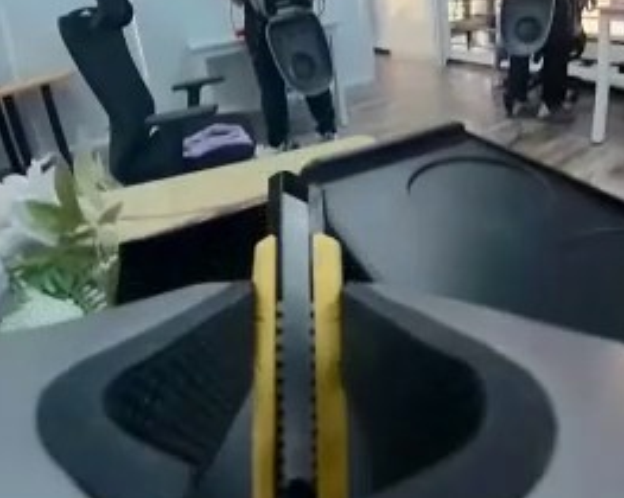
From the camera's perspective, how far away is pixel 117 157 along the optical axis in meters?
1.174

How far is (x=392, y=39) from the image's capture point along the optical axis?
3.597 m

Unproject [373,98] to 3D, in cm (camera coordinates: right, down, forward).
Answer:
(52.8, -121.1, 275.5)

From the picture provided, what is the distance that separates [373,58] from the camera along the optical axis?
3117 mm

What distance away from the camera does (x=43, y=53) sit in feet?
7.076

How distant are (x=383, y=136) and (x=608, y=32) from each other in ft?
4.541

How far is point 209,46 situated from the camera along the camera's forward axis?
181.0 centimetres

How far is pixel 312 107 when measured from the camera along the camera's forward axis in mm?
1885

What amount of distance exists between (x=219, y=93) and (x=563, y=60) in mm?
2324

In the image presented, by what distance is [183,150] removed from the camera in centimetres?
112.6

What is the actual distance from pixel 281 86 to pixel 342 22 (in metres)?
1.664

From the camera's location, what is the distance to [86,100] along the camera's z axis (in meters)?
2.406

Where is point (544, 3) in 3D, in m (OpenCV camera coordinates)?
(1.272, -1.168, 1.387)

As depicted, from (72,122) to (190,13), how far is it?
1.355 metres

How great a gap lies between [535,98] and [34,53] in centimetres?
392.6

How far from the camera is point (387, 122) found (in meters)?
2.317

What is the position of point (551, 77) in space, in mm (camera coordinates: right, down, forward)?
(1472, -911, 1758)

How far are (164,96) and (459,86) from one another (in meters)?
2.557
